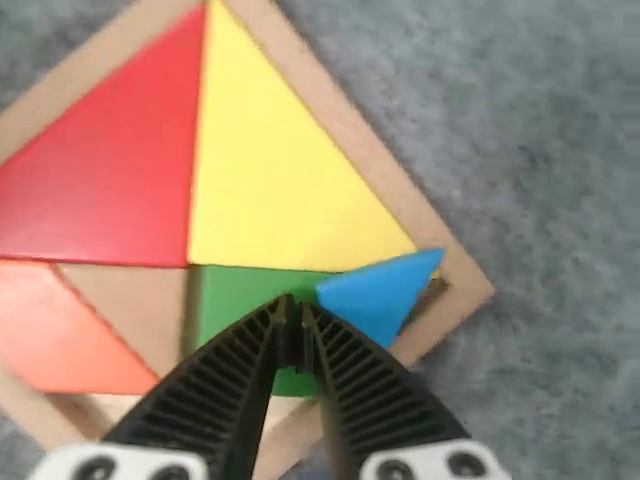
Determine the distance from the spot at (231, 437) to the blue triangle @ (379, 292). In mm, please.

57 mm

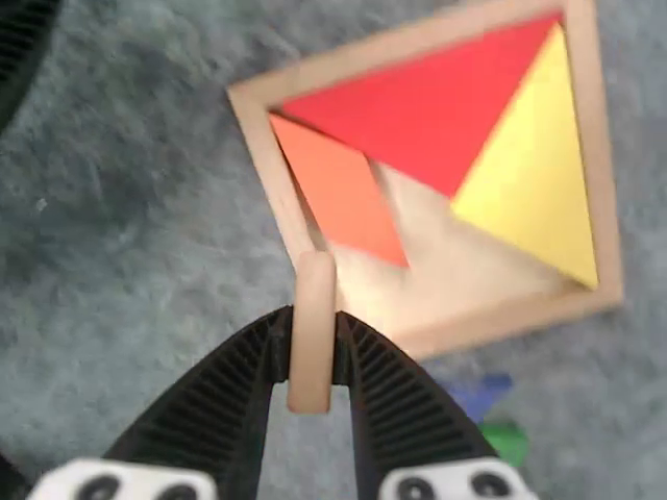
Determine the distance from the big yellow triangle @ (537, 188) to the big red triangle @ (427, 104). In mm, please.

51 mm

